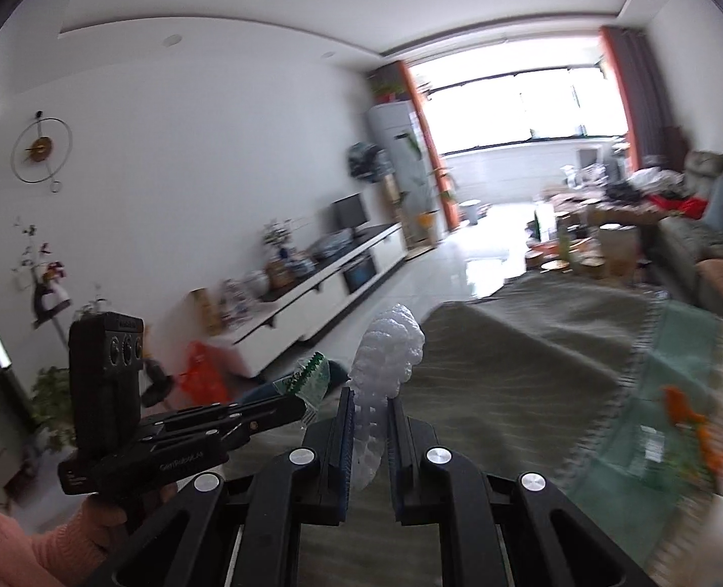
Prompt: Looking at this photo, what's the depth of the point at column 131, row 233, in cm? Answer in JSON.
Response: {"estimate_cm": 135}

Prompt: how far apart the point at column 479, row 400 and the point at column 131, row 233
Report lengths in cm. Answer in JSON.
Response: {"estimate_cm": 183}

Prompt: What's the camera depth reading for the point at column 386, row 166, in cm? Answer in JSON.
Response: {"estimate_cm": 294}

